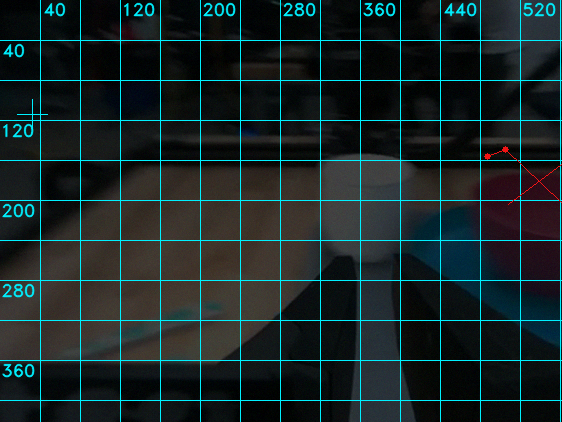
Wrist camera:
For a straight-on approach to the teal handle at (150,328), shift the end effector 6.2 inches left and 6.7 inches down.
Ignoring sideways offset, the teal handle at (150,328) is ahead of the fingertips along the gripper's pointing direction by 8.4 inches.
